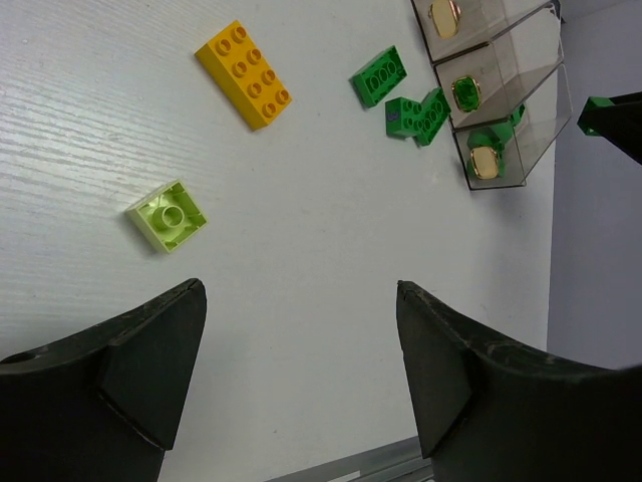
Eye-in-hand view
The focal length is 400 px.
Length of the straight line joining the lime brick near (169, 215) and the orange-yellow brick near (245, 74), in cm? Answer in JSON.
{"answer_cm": 11}
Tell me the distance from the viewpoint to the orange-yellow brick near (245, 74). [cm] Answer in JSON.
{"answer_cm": 26}
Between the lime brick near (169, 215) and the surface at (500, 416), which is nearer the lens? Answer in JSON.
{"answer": "surface at (500, 416)"}
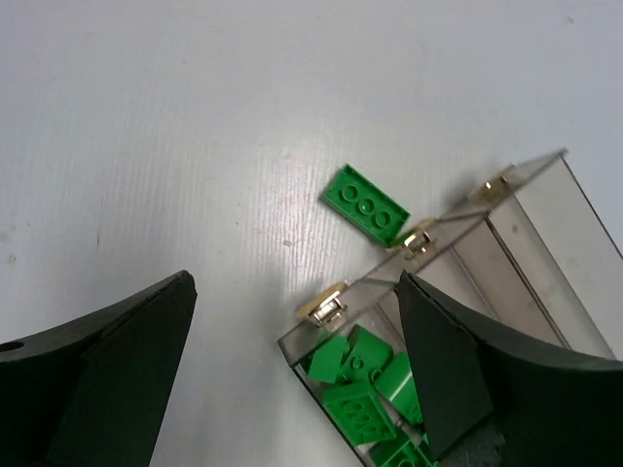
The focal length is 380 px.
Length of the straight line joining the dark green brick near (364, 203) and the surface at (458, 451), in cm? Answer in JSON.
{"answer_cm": 22}
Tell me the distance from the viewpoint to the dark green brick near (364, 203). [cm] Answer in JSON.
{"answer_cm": 29}
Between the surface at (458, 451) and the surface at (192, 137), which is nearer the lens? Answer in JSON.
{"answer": "surface at (458, 451)"}
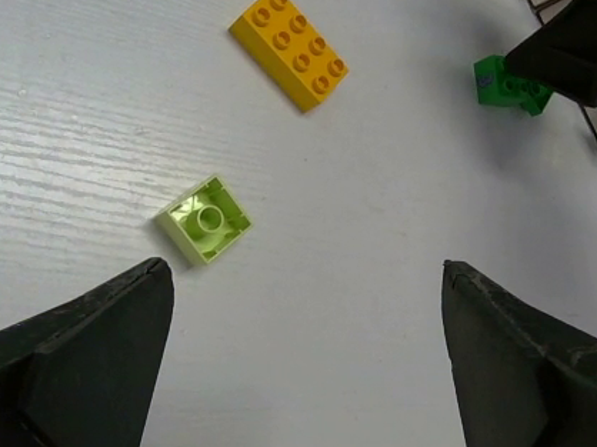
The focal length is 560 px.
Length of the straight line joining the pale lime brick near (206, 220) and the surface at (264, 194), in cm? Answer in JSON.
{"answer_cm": 4}
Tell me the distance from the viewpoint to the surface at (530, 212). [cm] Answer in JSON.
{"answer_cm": 42}
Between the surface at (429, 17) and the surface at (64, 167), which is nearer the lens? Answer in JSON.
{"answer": "surface at (64, 167)"}
